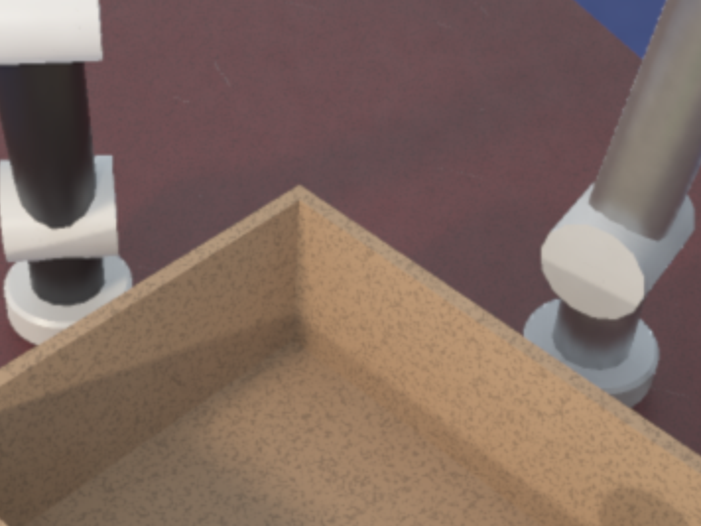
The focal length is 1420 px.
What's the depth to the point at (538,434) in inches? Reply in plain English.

43.4 inches from the camera.

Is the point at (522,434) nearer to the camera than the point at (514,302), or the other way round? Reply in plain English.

The nearer one is the point at (522,434).

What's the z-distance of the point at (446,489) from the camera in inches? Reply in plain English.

Maybe 46.4 inches.

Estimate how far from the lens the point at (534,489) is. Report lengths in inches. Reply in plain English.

Estimated at 44.9 inches.

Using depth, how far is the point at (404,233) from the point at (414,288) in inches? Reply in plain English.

Just about 11.5 inches.

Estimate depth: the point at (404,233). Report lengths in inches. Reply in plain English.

About 55.8 inches from the camera.

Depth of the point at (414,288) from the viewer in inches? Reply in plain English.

It's roughly 44.4 inches from the lens.

